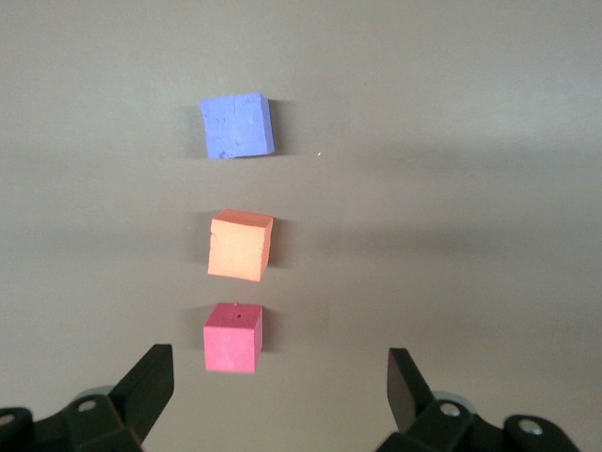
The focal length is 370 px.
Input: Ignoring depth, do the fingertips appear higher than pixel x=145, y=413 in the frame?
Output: Yes.
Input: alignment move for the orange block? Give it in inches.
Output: Left by 2.2 inches; up by 1.0 inches.
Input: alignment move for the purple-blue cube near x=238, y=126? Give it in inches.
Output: Left by 2.2 inches; up by 5.8 inches.
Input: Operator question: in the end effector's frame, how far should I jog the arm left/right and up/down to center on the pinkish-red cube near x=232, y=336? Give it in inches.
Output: Left by 2.9 inches; down by 3.3 inches.
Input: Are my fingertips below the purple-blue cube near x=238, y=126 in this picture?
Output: Yes.
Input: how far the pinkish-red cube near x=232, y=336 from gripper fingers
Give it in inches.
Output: 10.9 inches.
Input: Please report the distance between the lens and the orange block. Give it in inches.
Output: 15.5 inches.
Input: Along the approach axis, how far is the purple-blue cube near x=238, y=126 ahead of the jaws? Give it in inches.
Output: 8.2 inches.
